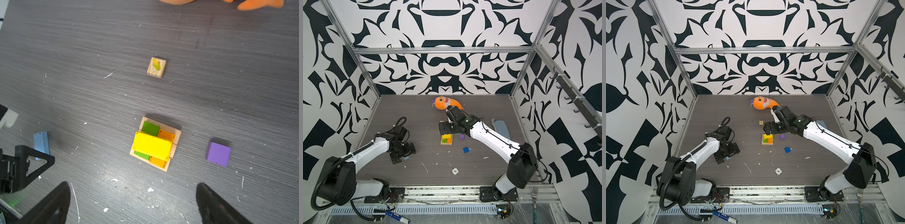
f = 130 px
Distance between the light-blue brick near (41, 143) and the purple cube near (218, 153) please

37.7cm

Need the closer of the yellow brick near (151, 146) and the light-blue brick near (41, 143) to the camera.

the yellow brick

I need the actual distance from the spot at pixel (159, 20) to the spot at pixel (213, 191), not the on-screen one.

30.9cm

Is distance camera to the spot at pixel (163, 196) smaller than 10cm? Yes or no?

no

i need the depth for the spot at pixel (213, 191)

8.4cm

